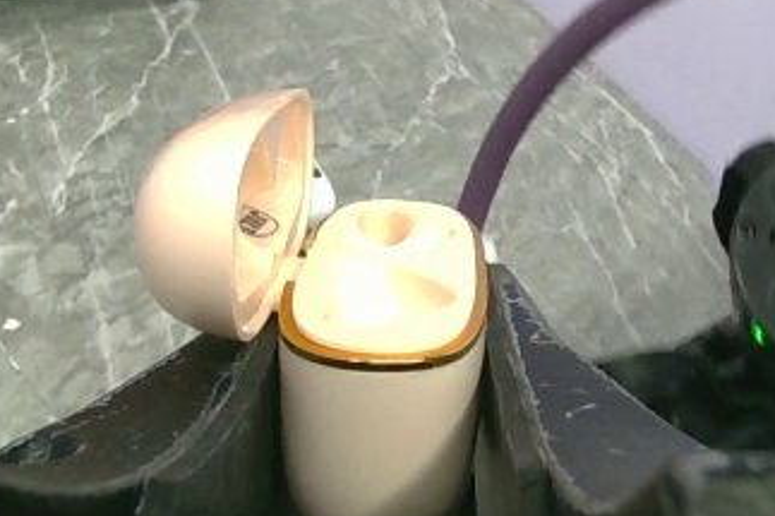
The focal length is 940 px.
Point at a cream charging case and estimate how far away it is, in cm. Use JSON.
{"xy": [380, 303], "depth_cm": 10.6}
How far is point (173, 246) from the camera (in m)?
0.093
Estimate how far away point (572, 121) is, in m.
0.742
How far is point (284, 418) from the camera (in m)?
0.104
